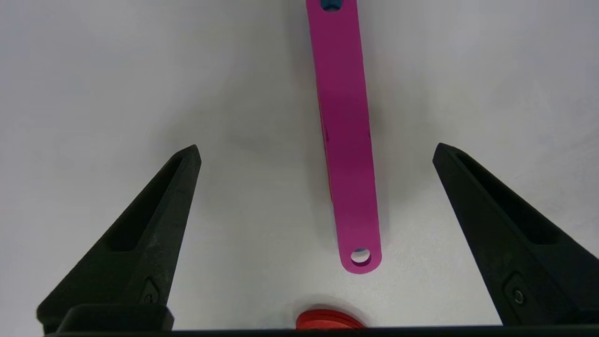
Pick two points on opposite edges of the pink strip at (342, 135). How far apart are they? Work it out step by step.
Actual span: about 2.0 cm
Edge pixels: (324, 138), (369, 132)
Span in the image = sqrt((369 - 324)^2 + (138 - 132)^2) = 45 px
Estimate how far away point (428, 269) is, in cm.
15.6
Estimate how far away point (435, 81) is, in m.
0.137
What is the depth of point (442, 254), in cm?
15.4
